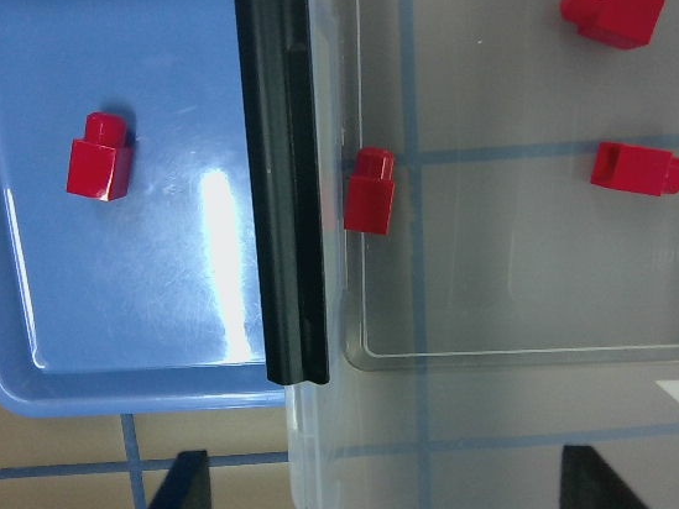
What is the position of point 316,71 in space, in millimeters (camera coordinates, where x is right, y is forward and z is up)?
(-10, 235, 75)

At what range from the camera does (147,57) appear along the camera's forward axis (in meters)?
0.398

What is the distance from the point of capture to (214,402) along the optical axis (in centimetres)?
43.1

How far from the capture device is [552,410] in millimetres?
463

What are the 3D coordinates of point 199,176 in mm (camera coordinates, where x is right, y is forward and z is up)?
(-102, 417, 57)

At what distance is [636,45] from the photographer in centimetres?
38.0

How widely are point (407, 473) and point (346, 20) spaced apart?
1.163 ft

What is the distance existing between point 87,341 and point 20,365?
0.166 ft

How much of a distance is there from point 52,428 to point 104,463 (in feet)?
0.166

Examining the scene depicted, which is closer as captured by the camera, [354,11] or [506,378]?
[354,11]

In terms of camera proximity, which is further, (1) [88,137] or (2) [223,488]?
(2) [223,488]

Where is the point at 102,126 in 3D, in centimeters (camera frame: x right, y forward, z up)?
(-15.9, 38.4, 8.6)

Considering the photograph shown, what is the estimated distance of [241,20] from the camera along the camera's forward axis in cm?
22.8

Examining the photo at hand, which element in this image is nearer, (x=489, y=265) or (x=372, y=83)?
(x=372, y=83)

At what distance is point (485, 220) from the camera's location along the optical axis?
428 mm

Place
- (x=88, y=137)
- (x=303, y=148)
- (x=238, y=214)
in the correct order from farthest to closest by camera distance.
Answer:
1. (x=238, y=214)
2. (x=88, y=137)
3. (x=303, y=148)

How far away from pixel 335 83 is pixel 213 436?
0.959ft

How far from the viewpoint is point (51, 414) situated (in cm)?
43.0

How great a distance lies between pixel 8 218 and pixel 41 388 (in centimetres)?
13.1

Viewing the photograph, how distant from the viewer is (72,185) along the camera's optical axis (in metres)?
0.384

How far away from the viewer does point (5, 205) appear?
1.371 feet

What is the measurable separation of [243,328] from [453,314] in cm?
16.3

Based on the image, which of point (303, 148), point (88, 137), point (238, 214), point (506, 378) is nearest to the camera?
point (303, 148)
